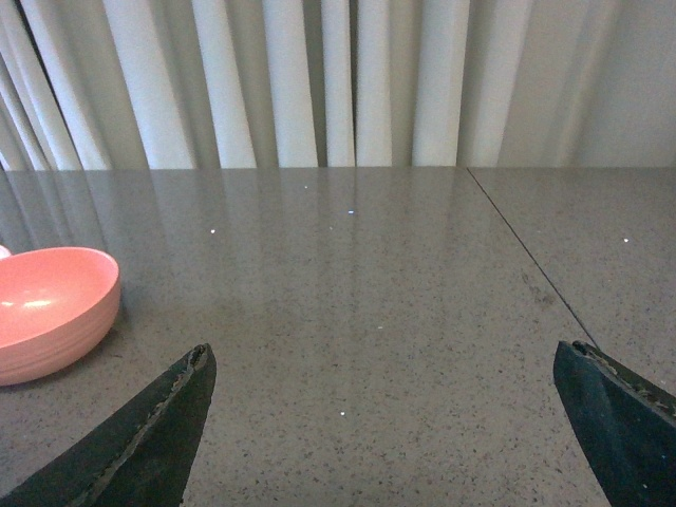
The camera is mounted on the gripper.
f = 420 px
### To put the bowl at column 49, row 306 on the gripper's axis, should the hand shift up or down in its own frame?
Down

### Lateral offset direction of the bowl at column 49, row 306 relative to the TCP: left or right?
Left

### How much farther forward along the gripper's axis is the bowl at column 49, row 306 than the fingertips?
22.1 centimeters

